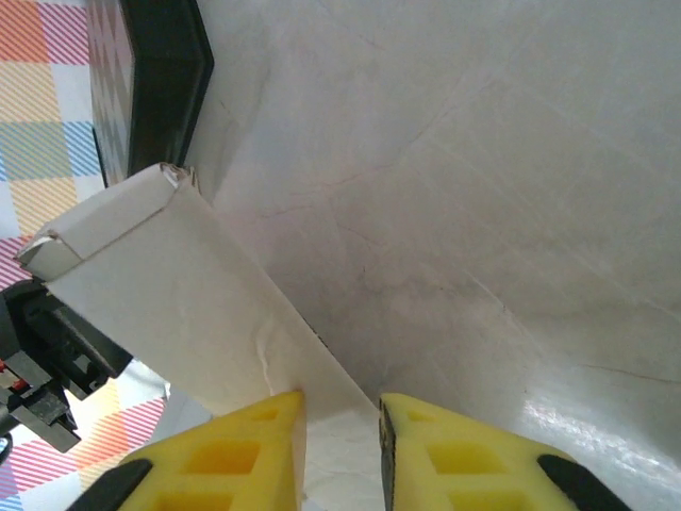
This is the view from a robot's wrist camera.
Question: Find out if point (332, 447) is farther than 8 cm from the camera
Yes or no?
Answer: yes

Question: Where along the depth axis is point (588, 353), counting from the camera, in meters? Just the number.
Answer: 0.088

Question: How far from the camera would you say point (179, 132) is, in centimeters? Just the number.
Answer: 30.7

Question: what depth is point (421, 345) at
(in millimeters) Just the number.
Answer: 134

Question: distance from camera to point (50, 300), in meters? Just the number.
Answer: 0.223

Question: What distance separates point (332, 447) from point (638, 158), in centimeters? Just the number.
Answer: 9.3

